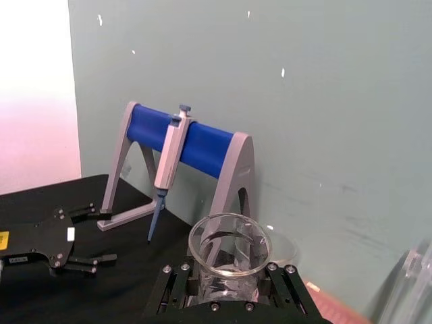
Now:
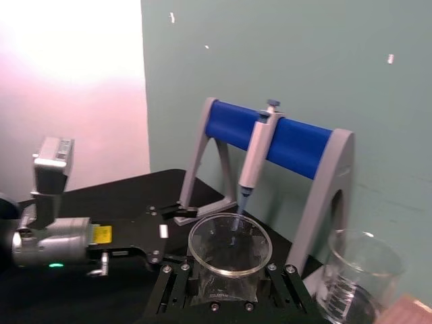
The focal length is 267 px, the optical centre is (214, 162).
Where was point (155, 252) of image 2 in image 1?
[59, 256]
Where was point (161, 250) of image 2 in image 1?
[66, 253]
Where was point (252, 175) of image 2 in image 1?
[165, 176]
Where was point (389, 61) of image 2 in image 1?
[282, 75]
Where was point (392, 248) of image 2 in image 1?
[289, 239]
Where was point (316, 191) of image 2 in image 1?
[220, 189]
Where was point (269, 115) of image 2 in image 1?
[180, 119]
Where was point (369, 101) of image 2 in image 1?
[269, 109]
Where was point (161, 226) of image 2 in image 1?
[69, 229]
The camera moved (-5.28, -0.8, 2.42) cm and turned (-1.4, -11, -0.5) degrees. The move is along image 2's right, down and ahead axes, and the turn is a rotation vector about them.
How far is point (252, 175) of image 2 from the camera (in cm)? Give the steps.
In image 1: (165, 176)
Lens distortion: small
Corrected for the turn = (165, 176) rotated by (1.4, 11, 0.5) degrees = (217, 169)
Parallax in x = 217 - 252 = -35 px
Pixels from centre = 217 - 214 = 3 px
Depth = (focal length * move right - pixels from centre * move ahead) / parallax = (267 * (-5.28) - 3 * 2.42) / (-35) = (-1409.76 - 7.26) / (-35) = -1417.02 / (-35) = 40.5 cm
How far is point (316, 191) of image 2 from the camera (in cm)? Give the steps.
In image 1: (220, 189)
Lens distortion: small
Corrected for the turn = (220, 189) rotated by (1.4, 11, 0.5) degrees = (272, 183)
Parallax in x = 272 - 316 = -44 px
Pixels from centre = 272 - 214 = 58 px
Depth = (focal length * move right - pixels from centre * move ahead) / parallax = (267 * (-5.28) - 58 * 2.42) / (-44) = (-1409.76 - 140.36) / (-44) = -1550.12 / (-44) = 35.2 cm
